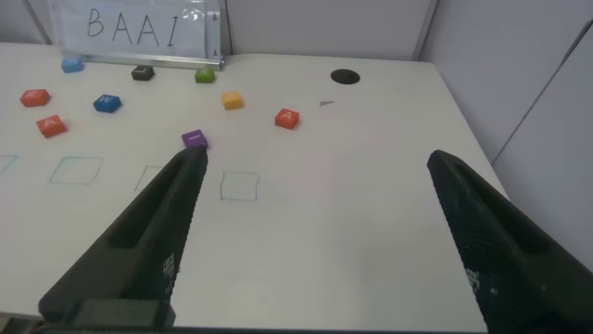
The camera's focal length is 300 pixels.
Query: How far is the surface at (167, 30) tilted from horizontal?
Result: 63 degrees
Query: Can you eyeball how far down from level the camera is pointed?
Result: 46 degrees
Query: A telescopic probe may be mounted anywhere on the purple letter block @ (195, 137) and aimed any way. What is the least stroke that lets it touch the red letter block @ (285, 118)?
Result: 4.4 inches
